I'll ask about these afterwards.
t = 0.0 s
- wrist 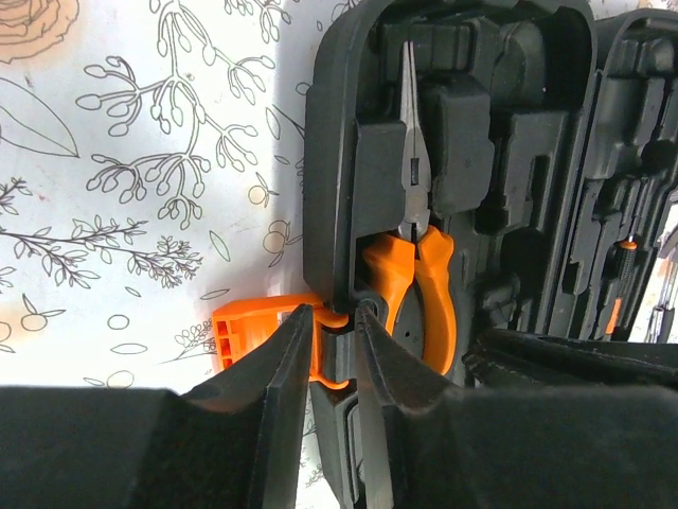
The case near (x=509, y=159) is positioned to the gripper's right.
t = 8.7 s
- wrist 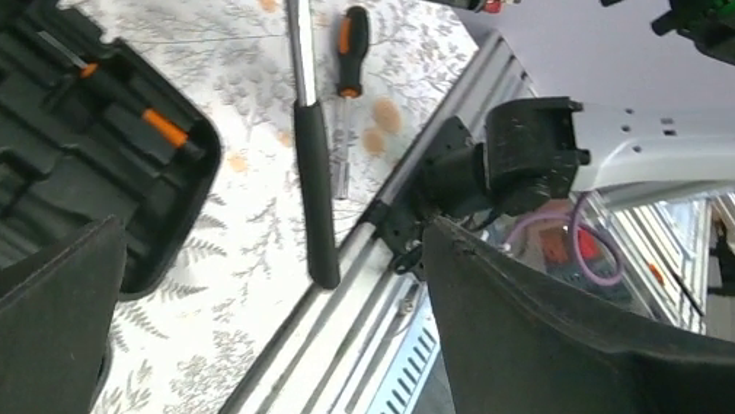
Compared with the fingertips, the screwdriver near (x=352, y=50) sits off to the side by 68 mm right.
